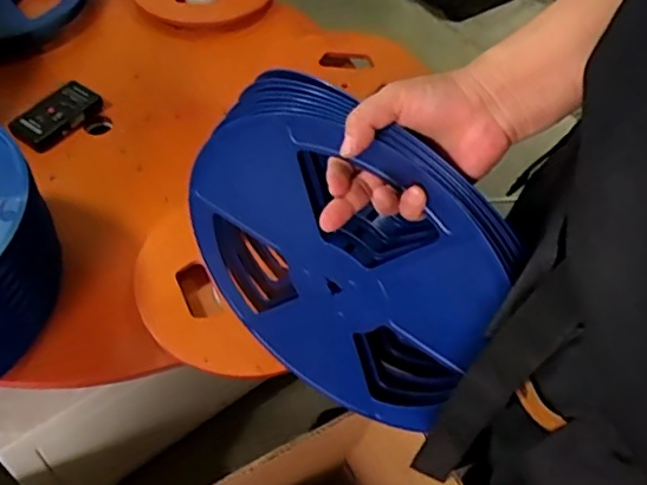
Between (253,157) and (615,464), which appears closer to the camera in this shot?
(615,464)

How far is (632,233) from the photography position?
0.30m

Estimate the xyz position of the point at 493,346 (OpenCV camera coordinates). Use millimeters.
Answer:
(107, 65, 433)

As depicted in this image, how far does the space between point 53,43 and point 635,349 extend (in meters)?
1.00

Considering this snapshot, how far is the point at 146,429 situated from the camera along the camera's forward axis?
98.7 cm

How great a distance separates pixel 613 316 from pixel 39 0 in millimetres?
1062

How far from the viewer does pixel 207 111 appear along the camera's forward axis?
103.2 cm

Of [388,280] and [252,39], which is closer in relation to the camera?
[388,280]

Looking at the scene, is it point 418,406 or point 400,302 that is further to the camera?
point 418,406

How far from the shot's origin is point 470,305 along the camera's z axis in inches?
19.79

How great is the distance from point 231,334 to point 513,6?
60.17 inches

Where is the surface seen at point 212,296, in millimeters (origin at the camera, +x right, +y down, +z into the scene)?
(-142, 69, 853)

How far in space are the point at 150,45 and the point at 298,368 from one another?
64.1 cm

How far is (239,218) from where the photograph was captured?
57.8 cm

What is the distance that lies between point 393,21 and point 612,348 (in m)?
1.67

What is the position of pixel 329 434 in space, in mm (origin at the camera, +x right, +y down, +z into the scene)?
(6, 204, 718)

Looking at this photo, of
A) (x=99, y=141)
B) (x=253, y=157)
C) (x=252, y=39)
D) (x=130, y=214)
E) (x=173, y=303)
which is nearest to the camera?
(x=253, y=157)

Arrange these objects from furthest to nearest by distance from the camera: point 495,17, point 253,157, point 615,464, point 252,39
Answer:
point 495,17 > point 252,39 > point 253,157 > point 615,464

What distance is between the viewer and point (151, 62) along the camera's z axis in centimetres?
104.8

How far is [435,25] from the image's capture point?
6.039ft

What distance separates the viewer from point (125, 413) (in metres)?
0.92

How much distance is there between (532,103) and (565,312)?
133 millimetres

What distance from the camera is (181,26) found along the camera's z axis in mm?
1093
